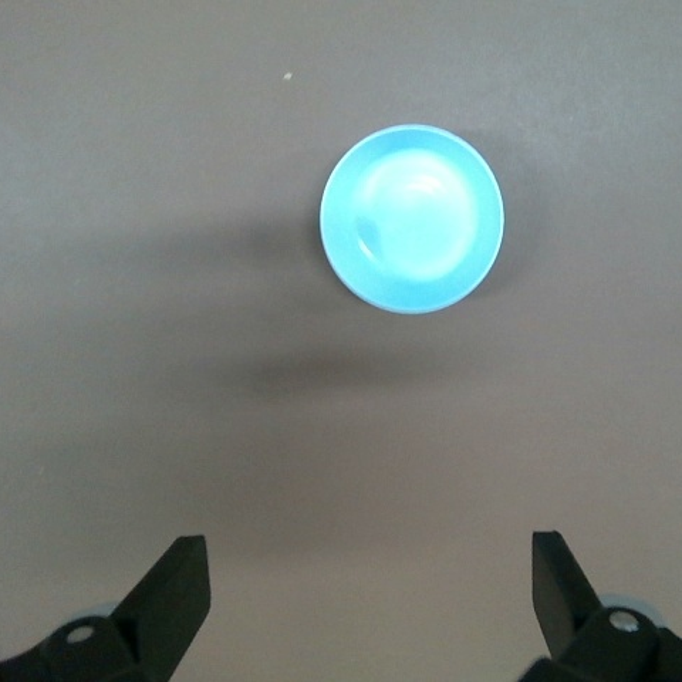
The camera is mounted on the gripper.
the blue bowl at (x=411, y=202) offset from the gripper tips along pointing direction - 24.2 cm
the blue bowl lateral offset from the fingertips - right 1.6 cm
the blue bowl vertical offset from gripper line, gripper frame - up 13.2 cm
